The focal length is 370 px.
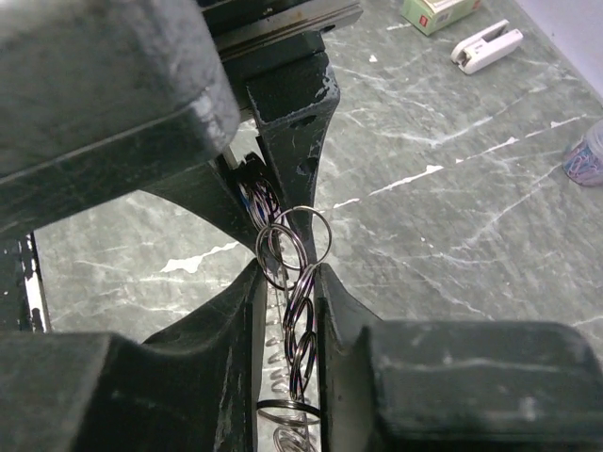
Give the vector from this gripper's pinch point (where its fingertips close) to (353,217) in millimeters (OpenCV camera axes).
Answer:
(51, -24, 247)

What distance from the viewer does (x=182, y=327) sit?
0.266 ft

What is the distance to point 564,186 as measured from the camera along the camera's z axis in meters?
0.440

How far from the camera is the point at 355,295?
36.2 cm

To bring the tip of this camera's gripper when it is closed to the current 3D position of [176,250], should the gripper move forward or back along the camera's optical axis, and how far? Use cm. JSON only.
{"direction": "forward", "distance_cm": 21.4}

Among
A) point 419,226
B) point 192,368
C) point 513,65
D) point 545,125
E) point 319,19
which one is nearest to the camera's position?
point 192,368

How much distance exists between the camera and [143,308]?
0.338 metres

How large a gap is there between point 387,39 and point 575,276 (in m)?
0.379

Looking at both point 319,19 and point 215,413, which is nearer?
point 215,413

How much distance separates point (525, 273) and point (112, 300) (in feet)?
1.356

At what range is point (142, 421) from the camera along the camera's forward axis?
0.044 metres

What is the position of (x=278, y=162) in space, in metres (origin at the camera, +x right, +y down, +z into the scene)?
(-0.010, -0.020, 0.123)

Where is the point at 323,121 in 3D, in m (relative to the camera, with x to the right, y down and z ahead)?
(0.004, -0.030, 0.110)

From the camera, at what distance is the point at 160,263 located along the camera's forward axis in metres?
0.357

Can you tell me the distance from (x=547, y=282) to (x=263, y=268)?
366 mm

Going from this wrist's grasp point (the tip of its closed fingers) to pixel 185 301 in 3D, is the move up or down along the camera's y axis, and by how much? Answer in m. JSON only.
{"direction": "down", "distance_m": 0.056}

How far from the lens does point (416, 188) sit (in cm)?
41.9

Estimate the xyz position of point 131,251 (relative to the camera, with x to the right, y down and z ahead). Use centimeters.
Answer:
(-17.2, 2.8, 35.8)

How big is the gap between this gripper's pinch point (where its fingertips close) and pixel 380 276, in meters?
0.238

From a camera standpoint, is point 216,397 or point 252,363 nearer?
point 216,397

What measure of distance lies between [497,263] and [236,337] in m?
0.379

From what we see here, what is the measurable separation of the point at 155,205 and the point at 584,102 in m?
0.567

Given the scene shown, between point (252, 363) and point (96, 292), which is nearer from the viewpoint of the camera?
point (252, 363)

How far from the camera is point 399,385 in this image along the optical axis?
0.122ft

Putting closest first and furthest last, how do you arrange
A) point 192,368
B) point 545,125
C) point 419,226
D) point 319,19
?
point 192,368 < point 319,19 < point 419,226 < point 545,125

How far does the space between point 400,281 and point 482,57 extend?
1.058 feet

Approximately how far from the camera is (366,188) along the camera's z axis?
1.351ft
